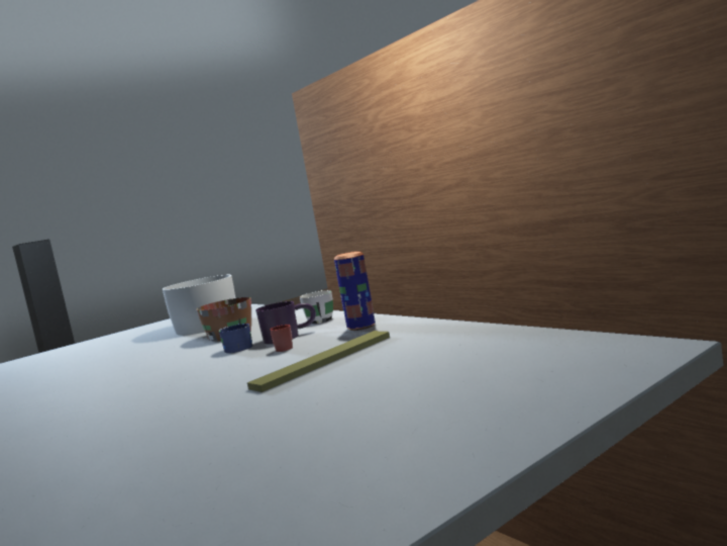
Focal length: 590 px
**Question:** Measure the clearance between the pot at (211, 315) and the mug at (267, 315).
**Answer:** 8.2 cm

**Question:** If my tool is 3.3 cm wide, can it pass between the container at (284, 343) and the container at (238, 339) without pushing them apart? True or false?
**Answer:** true

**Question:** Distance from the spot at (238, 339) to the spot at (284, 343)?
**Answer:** 10.3 cm

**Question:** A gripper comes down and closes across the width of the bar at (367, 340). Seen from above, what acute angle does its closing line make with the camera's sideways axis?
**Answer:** 46 deg

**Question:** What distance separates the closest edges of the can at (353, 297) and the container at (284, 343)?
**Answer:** 10.5 cm

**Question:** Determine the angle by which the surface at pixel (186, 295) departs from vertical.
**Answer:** 1 deg

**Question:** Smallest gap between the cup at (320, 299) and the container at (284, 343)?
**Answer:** 15.0 cm

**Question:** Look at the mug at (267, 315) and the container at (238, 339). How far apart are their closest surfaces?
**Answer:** 1.6 cm

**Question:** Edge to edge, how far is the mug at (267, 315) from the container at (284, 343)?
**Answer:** 3.8 cm

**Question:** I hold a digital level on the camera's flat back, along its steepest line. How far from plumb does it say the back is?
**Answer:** 7 deg

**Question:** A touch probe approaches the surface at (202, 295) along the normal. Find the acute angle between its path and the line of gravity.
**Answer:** 89 deg

